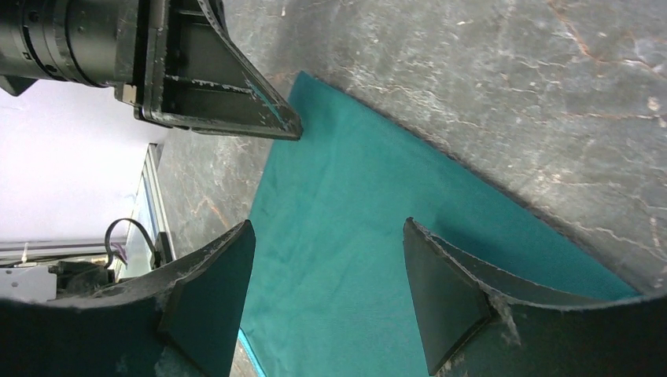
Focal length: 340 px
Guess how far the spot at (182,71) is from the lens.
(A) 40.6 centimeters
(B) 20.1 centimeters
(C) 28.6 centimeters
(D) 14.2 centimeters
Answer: B
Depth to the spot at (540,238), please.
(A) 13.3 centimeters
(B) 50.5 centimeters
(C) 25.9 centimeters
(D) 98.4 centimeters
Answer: A
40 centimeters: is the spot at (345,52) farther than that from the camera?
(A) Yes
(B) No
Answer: B
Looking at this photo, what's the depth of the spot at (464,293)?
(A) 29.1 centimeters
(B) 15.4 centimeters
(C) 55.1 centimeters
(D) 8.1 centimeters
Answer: D
